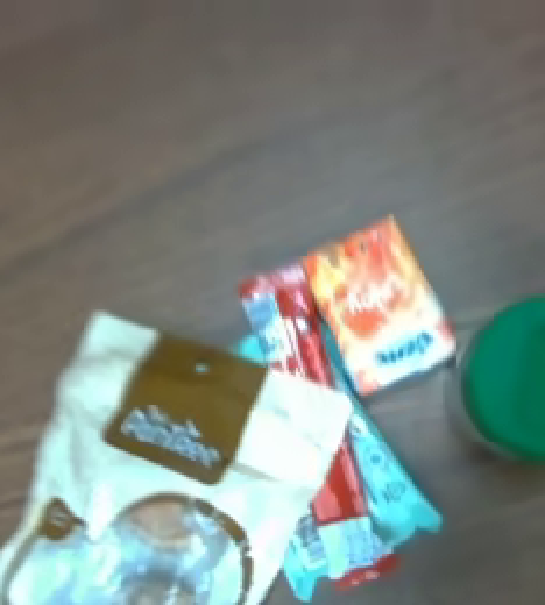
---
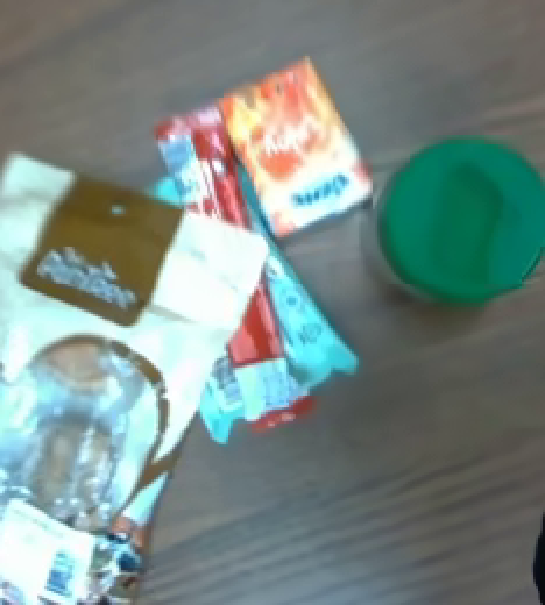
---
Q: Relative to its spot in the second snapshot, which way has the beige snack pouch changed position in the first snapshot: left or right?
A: right
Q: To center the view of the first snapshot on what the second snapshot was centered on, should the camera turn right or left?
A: right
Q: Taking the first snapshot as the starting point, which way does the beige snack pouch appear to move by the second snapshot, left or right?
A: left
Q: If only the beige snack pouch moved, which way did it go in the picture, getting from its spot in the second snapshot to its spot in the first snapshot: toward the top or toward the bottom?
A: toward the bottom
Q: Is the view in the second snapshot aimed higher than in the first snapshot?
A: no
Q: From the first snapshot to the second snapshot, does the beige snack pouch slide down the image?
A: no
